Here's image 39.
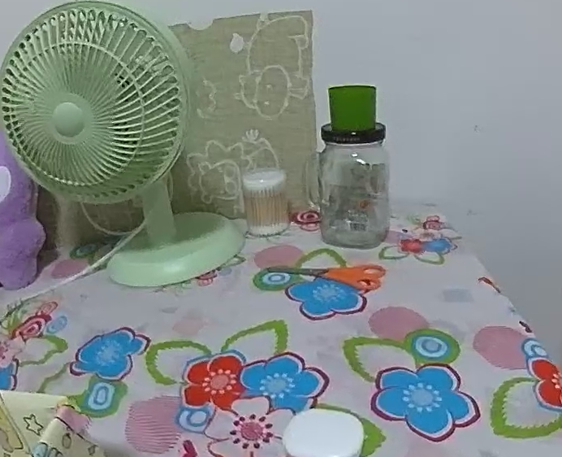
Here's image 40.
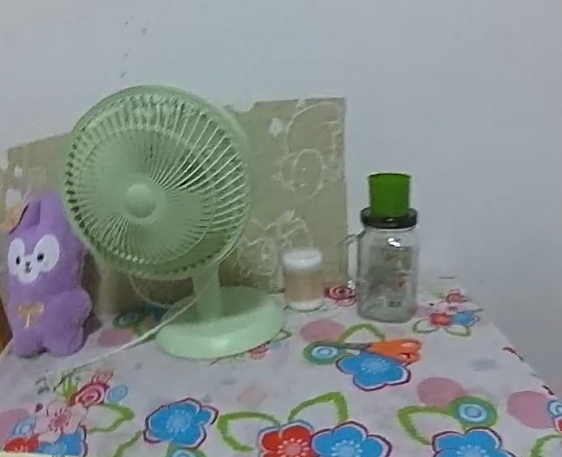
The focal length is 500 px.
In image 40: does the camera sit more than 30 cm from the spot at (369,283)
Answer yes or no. Yes
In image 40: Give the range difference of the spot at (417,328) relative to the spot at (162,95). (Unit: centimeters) 13.4
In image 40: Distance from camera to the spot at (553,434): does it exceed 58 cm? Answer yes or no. No
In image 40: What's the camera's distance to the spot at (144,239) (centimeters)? 51.0
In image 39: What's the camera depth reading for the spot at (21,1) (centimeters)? 58.1
